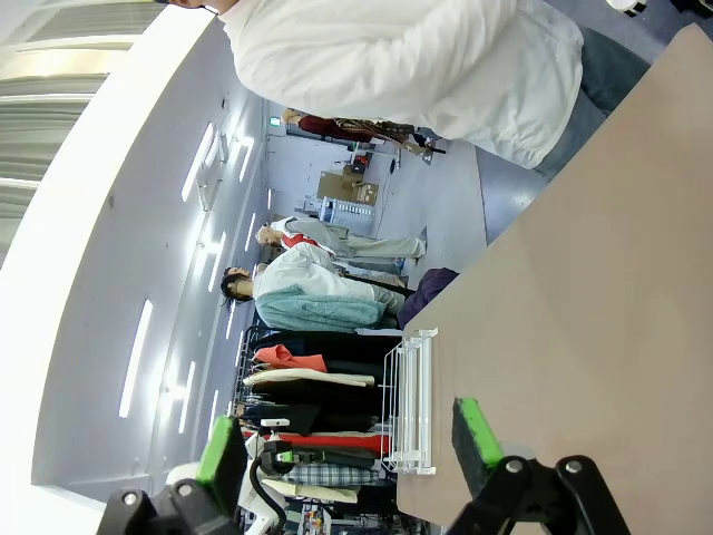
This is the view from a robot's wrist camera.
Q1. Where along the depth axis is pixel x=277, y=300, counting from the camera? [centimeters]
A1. 219.9 centimeters.

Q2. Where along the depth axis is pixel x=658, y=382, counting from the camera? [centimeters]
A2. 35.2 centimeters.

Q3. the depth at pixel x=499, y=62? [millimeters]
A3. 628 millimeters.

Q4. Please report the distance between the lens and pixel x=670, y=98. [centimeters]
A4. 36.4 centimeters.

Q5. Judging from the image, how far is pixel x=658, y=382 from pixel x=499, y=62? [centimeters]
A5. 58.0 centimeters.

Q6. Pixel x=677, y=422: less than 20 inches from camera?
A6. Yes.

